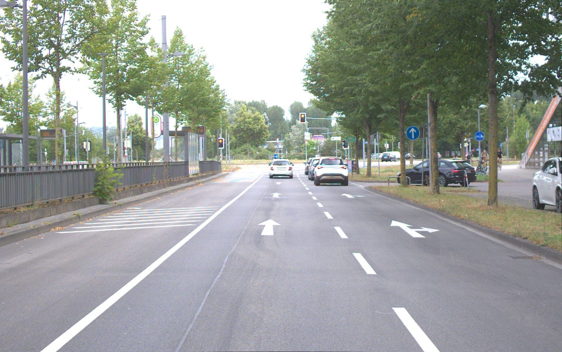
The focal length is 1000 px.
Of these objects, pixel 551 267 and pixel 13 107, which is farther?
pixel 13 107

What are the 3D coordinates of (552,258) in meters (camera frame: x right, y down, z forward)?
(4.36, 1.37, 16.00)

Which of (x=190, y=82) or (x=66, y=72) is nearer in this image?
(x=66, y=72)

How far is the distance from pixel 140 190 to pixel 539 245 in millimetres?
20922

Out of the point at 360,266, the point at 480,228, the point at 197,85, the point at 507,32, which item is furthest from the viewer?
the point at 197,85

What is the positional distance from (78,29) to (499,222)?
42.4 feet

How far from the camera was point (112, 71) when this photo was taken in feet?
106

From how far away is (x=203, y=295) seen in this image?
36.5ft

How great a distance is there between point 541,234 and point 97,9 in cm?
1464

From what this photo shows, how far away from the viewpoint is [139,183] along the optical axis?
36.5m

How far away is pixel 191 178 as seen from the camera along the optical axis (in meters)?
54.3

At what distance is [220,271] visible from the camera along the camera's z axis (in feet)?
44.4

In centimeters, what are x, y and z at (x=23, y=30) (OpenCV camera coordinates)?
(-680, -373, 2670)

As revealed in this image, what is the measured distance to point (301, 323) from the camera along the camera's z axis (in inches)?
365

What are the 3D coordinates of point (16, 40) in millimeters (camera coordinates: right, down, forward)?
(-6984, -3477, 26674)

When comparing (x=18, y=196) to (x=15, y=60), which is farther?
(x=15, y=60)

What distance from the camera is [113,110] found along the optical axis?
3236 cm

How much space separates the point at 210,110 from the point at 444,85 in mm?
33489

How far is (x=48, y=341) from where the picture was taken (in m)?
8.27

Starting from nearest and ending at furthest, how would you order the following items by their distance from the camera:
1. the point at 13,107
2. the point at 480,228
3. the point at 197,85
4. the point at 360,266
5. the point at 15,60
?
the point at 360,266
the point at 480,228
the point at 15,60
the point at 197,85
the point at 13,107

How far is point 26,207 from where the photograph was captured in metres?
21.2

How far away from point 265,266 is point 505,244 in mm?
6166

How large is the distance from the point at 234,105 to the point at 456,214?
141 feet
